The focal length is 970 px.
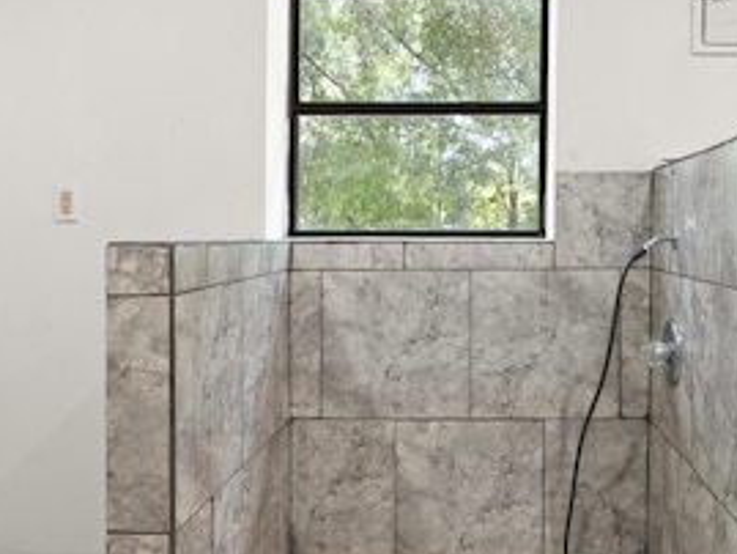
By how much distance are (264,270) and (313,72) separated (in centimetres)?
86

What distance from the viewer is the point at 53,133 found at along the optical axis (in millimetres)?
2866

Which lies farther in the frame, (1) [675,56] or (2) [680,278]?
(1) [675,56]

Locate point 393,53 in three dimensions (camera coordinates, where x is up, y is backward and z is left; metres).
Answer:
(0.69, -3.02, -0.08)

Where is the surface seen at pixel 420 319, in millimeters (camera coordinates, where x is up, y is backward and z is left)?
(-122, -2783, -153)

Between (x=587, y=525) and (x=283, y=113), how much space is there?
1496 mm

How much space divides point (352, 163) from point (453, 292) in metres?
0.56

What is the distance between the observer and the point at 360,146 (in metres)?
3.03

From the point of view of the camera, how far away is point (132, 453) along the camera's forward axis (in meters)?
1.69

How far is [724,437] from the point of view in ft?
5.92

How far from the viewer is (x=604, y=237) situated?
272 cm

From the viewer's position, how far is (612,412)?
272 cm

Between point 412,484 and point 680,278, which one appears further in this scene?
point 412,484

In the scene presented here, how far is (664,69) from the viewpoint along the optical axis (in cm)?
271

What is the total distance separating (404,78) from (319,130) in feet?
1.01

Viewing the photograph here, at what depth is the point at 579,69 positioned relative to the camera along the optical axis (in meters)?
2.74

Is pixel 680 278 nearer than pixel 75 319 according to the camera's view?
Yes

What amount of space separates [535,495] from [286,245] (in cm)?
100

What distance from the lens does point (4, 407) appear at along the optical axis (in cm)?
290

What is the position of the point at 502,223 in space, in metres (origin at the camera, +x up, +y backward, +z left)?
(0.16, -2.97, -0.42)

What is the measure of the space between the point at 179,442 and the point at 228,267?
456 millimetres
